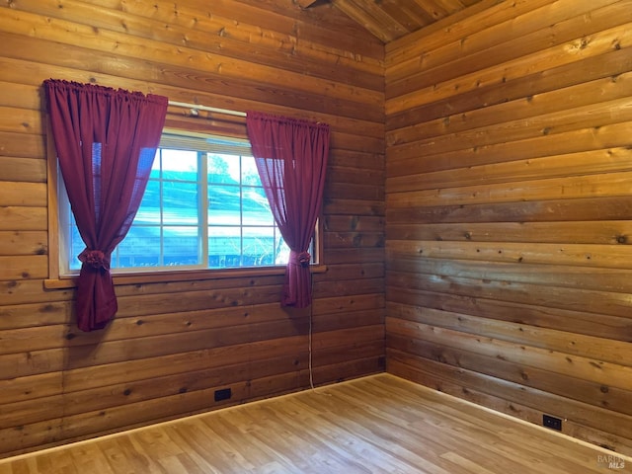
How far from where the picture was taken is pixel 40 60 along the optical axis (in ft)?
9.11

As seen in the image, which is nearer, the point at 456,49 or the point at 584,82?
the point at 584,82

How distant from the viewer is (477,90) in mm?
3471

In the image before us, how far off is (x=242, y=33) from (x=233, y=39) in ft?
0.30

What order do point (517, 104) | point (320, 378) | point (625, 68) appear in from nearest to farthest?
1. point (625, 68)
2. point (517, 104)
3. point (320, 378)

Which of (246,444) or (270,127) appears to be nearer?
(246,444)

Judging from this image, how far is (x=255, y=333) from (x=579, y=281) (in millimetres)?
2249

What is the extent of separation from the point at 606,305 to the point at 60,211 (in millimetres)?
3353

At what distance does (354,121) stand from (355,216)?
83 cm

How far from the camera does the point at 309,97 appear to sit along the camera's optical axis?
3.80m

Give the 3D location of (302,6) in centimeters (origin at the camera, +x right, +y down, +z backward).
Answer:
(-11, -186, -375)

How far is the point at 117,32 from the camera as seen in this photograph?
3.01m

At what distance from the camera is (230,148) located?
3.46 m

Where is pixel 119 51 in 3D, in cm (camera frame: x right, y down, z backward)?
(-127, -120, -302)

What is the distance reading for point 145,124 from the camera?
118 inches

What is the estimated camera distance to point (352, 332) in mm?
4059

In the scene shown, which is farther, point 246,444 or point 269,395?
point 269,395

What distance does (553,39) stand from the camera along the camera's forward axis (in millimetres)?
3008

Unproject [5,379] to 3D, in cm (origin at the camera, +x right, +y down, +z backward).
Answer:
(-180, 83, -270)

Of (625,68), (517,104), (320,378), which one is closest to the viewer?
(625,68)

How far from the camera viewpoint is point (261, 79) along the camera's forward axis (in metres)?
3.56

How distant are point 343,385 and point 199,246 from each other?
1682mm

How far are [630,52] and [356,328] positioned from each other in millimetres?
2751
